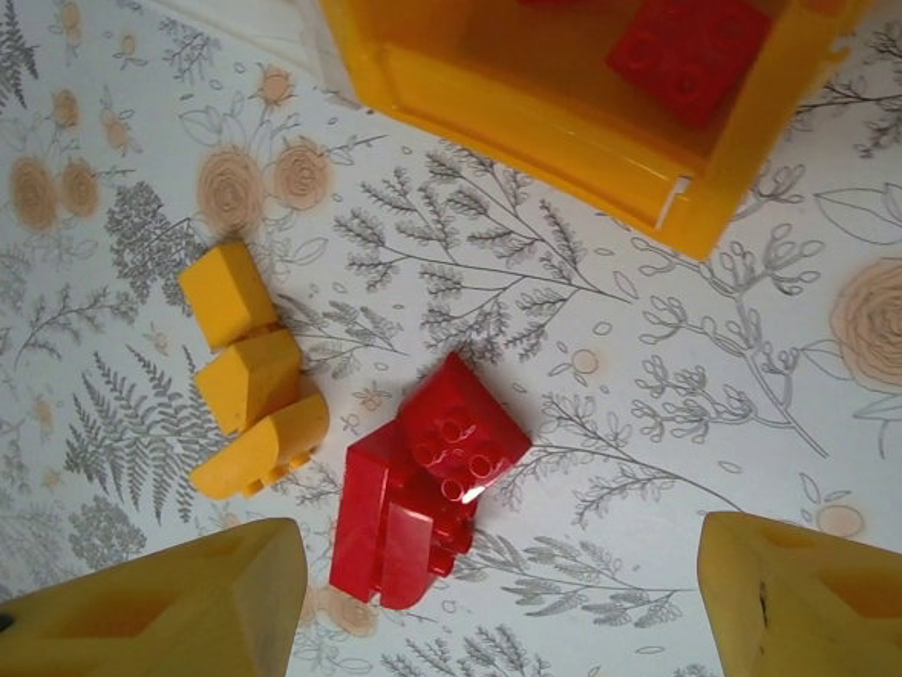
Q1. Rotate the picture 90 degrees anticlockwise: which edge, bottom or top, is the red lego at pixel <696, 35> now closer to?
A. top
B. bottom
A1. A

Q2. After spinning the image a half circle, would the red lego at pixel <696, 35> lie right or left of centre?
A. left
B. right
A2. A

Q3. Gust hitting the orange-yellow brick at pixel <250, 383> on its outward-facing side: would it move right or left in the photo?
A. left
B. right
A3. B

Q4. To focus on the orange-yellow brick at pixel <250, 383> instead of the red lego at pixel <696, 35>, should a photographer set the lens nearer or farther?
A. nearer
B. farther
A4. B

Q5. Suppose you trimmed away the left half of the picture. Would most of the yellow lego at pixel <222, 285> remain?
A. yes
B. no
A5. B

